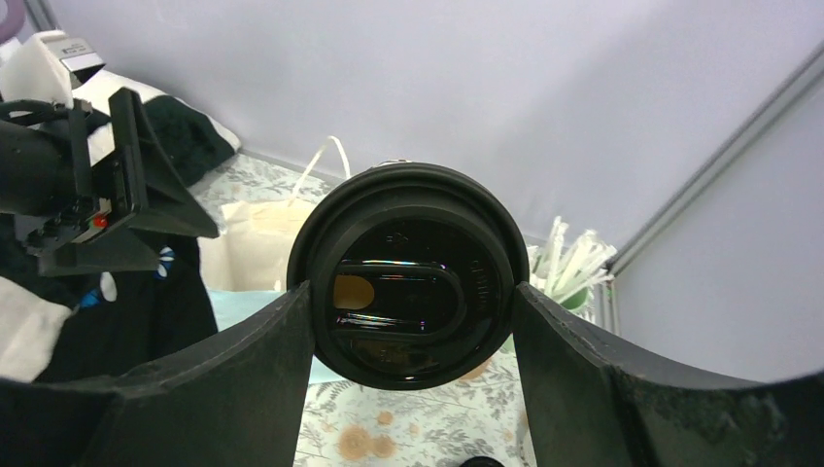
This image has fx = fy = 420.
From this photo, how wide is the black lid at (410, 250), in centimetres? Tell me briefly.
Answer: The black lid at (410, 250) has a width of 7.5 cm.
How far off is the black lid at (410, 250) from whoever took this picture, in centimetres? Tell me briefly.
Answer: Along the camera's viewing axis, the black lid at (410, 250) is 14.0 cm out.
